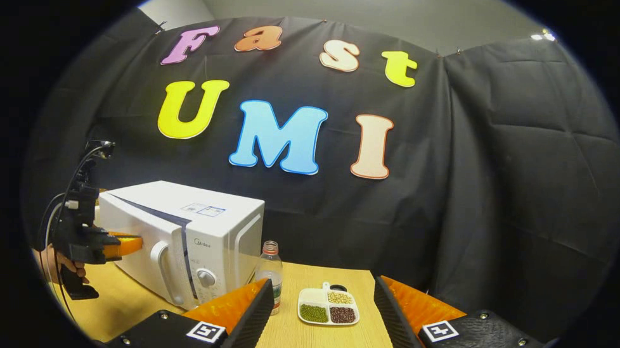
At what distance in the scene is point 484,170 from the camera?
0.534m

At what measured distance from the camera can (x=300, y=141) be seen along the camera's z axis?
79.6 centimetres

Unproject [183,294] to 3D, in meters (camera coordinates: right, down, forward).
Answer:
(-0.273, 0.270, 0.293)

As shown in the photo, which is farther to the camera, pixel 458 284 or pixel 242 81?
pixel 242 81

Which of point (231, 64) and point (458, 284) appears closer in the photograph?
point (458, 284)

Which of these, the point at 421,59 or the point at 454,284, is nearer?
the point at 454,284

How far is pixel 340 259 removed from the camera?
31.20 inches

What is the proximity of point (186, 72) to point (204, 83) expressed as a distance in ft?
0.533

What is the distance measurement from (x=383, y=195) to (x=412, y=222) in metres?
0.192

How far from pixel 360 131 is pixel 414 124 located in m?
0.261

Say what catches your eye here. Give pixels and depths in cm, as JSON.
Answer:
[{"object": "white microwave", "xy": [191, 238], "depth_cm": 31.2}, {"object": "food tray", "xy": [328, 305], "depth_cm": 43.7}]

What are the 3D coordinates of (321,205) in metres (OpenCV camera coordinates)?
(0.044, 0.140, 0.796)

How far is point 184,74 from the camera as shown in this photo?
0.756 meters

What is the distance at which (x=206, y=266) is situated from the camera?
1.030 feet

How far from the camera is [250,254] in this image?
1.586 ft

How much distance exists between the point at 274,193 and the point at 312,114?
391mm

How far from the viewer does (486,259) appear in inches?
16.68

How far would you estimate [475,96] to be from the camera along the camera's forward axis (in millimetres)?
582
